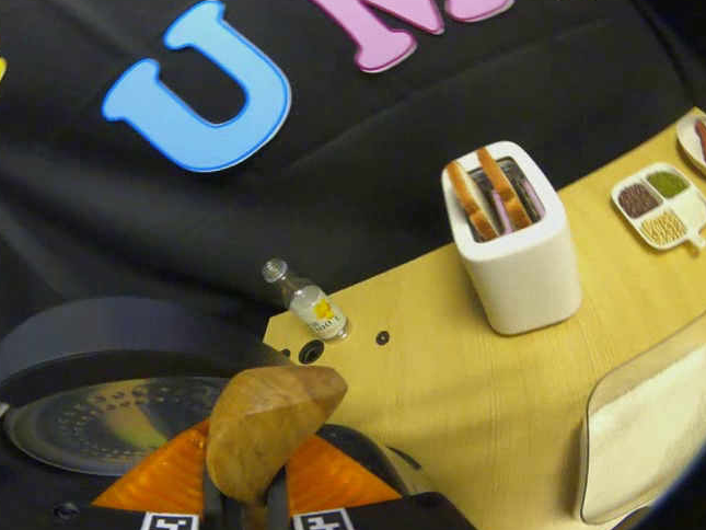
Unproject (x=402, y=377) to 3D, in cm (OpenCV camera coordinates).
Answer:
(8.0, 17.9, 48.3)

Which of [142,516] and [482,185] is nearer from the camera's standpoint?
[142,516]

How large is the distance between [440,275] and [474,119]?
30.7cm

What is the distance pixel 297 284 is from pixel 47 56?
2.368 ft

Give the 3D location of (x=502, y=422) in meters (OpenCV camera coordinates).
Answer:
(0.190, 0.196, 0.343)

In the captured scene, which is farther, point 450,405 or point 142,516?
point 450,405

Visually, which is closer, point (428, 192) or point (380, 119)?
point (380, 119)

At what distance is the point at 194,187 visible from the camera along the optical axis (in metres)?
0.607

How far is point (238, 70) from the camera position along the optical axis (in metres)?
0.454

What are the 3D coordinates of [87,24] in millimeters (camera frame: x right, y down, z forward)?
(-430, -525, 355)

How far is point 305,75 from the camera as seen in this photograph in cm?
47.2

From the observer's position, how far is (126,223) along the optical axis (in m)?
0.605

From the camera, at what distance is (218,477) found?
8.0cm

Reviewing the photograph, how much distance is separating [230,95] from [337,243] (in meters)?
0.365

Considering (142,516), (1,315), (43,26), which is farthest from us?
(1,315)

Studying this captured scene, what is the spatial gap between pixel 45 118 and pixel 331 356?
79.5cm

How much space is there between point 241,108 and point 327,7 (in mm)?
247

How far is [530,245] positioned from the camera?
0.316m

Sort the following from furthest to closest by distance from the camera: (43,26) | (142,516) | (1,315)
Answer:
(1,315), (43,26), (142,516)

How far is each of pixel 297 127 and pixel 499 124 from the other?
14.14 inches

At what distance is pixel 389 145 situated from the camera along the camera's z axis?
1.835 ft

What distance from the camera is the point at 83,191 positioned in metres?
0.560

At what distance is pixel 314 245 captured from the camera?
67.8 cm
